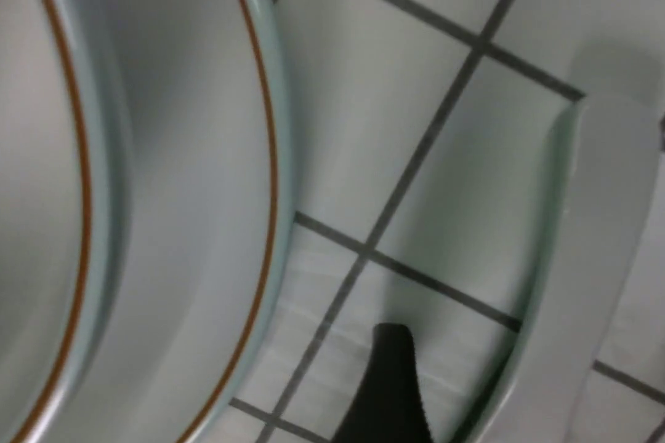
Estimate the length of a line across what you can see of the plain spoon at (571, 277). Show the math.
Actual span ~ 1.7 cm
Edge pixels: (540, 267), (620, 293)
Apparent span = sqrt((620 - 540)**2 + (293 - 267)**2) = 84 px
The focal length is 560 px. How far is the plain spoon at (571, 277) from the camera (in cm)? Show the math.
Depth = focal length * actual span / apparent span = 560 * 1.7 / 84 = 11.3 cm
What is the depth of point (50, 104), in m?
0.10
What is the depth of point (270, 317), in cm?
11.4
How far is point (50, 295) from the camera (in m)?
0.11
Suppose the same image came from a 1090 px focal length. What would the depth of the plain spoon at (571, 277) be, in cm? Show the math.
Depth = focal length * actual span / apparent span = 1090 * 1.7 / 84 = 22.1 cm
